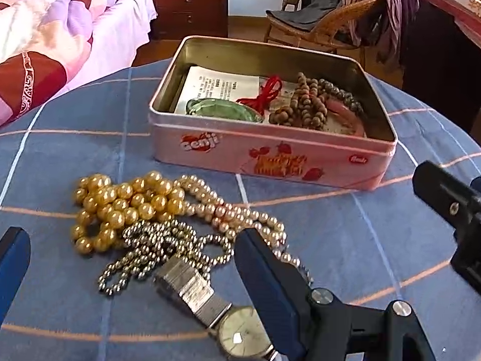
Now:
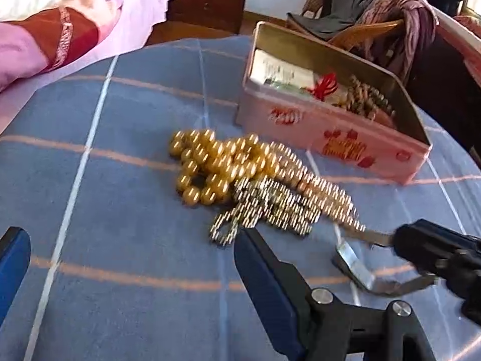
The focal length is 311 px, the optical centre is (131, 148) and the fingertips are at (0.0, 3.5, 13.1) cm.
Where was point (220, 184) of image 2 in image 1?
[107, 233]
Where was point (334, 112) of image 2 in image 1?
[258, 127]
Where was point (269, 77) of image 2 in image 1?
[202, 95]
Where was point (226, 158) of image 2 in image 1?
[120, 202]
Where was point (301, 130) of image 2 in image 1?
[222, 153]
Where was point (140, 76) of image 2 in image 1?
[60, 123]
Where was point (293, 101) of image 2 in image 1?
[204, 124]
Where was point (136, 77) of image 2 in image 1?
[56, 125]
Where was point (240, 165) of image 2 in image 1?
[134, 209]
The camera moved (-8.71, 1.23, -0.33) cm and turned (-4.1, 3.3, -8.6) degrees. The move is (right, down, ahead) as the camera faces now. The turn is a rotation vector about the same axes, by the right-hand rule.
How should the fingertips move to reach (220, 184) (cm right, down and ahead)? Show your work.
In image 1: (107, 233)
Lens distortion: small
With the camera's turn undone = (107, 233) rotated by (4.1, -3.3, 8.6) degrees = (79, 204)
Shift in x = 79 - 220 = -141 px
Pixels from centre = 79 - 131 = -52 px
Depth = (focal length * move right - pixels from centre * move ahead) / shift = (311 * (-8.71) - (-52) * (-0.33)) / (-141) = (-2708.81 - 17.16) / (-141) = -2725.97 / (-141) = 19.3 cm
Right of the camera ~ 5.8 cm
Down from the camera ~ 2.3 cm
From the fingertips = (right, down, depth) - fingertips = (5.8, 2.3, 19.3) - (0.0, 3.5, 13.1) = (5.8, -1.2, 6.2) cm
Between the fingers? no
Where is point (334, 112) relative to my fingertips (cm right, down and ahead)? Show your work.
In image 1: (258, 127)
Lens distortion: too large to triangulate
Estimated depth ~ 20.7 cm
Right of the camera ~ 16.2 cm
Down from the camera ~ -2.9 cm
From the fingertips = (right, down, depth) - fingertips = (16.2, -2.9, 20.7) - (0.0, 3.5, 13.1) = (16.2, -6.4, 7.6) cm
Between the fingers? no
